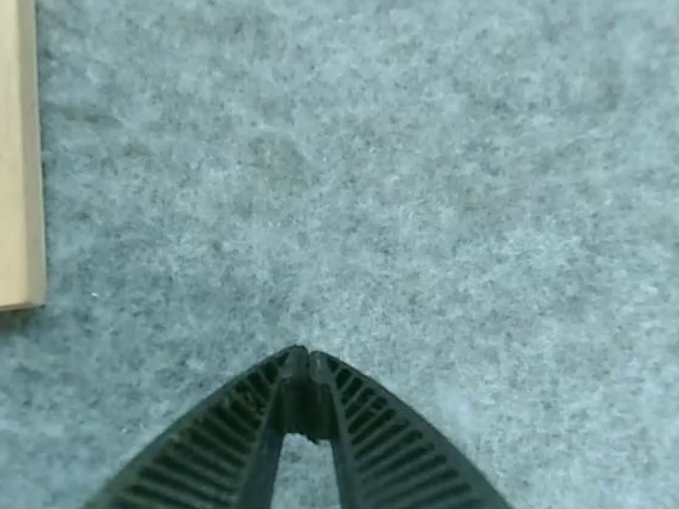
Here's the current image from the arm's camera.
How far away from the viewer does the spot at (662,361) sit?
About 13.4 cm.
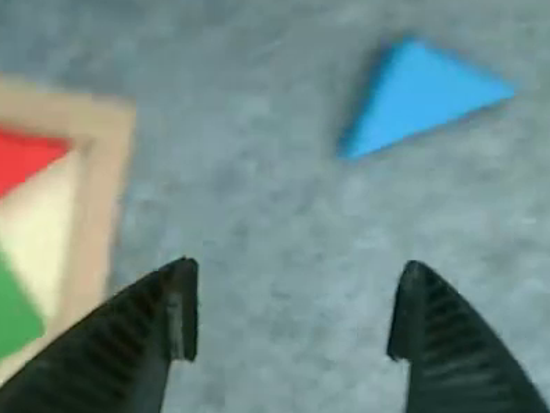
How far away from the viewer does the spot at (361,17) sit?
About 16.4 cm.
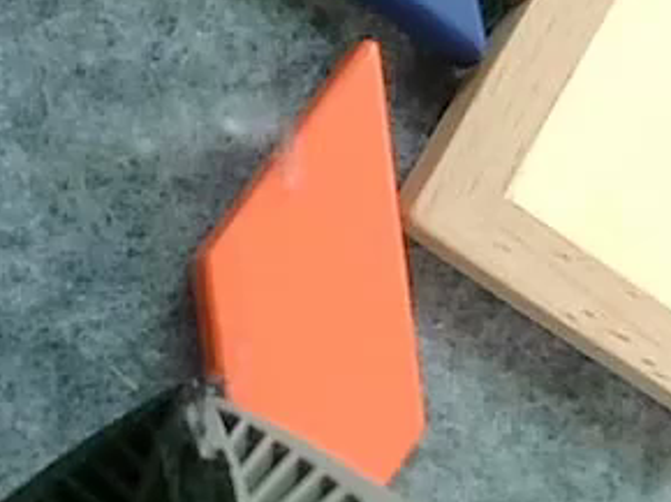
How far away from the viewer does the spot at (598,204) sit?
About 13.9 cm.
